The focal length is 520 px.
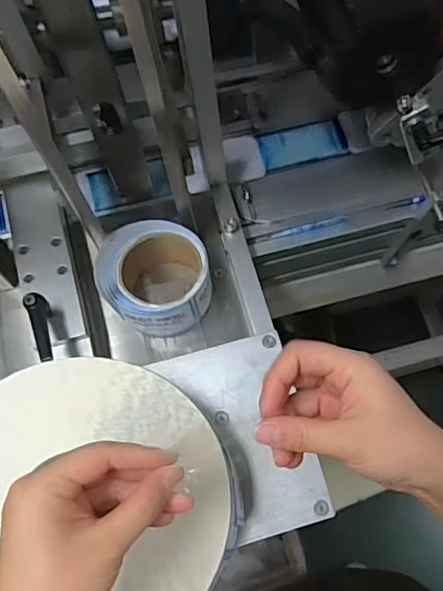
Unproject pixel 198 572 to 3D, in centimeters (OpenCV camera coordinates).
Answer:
(-1.7, 20.6, 35.4)

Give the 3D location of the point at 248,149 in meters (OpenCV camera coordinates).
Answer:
(0.036, -0.158, 0.643)

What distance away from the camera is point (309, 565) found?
1.062 metres

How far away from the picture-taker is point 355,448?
0.278m

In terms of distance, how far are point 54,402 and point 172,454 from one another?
0.553 ft

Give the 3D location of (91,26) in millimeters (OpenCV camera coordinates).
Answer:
(-93, -192, 450)

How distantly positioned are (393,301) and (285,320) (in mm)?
283

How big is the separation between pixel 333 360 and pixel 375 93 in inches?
10.83

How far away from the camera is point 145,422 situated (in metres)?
0.408

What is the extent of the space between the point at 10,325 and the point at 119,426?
0.710 ft

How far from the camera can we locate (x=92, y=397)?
1.384 ft

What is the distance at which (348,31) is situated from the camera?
417 mm

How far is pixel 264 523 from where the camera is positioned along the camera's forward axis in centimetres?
41.2

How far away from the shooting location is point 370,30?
414 millimetres

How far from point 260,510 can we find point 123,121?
0.376 metres

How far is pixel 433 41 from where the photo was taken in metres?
0.449

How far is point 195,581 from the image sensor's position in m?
0.351

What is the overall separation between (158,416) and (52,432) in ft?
0.272
